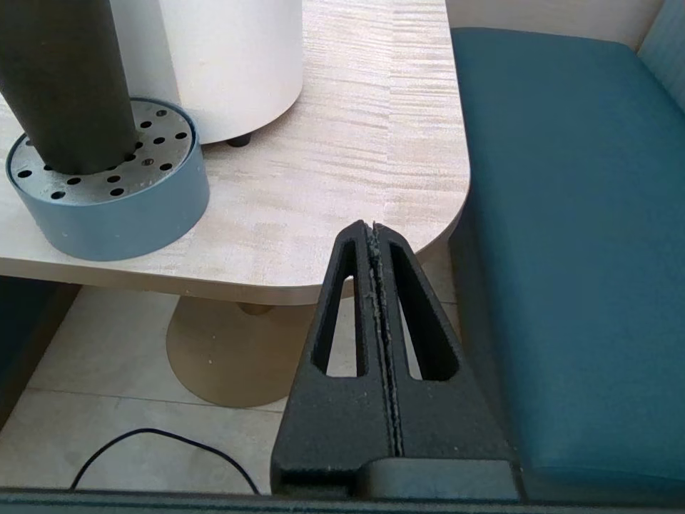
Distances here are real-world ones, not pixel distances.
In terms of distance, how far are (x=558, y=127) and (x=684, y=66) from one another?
1.201ft

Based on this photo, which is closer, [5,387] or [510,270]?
[510,270]

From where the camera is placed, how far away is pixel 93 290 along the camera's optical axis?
3.824ft

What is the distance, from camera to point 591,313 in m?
0.673

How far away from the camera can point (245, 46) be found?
1.059 feet

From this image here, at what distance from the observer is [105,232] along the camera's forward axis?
27.8 centimetres

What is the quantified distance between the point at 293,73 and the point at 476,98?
767mm

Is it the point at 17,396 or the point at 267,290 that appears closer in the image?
the point at 267,290

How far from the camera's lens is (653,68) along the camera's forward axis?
1.166 meters

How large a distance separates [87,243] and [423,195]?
238 mm

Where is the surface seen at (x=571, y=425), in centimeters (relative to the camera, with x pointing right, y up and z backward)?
(28.4, -20.8, -57.3)

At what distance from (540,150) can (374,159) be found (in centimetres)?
66.5

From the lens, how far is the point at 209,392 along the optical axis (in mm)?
991

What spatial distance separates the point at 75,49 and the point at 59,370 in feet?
3.309

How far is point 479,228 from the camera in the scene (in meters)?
0.824

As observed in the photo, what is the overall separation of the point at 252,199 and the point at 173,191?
0.067 metres

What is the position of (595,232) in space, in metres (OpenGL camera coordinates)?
(0.422, 0.041, -0.777)

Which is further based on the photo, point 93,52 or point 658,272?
point 658,272

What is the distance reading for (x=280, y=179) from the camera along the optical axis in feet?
1.174

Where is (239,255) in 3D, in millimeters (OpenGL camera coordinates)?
(-69, 1, -306)

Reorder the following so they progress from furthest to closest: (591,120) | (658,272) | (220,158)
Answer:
(591,120), (658,272), (220,158)

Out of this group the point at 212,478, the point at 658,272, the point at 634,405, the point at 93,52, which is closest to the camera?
the point at 93,52

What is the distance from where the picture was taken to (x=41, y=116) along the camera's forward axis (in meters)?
0.248
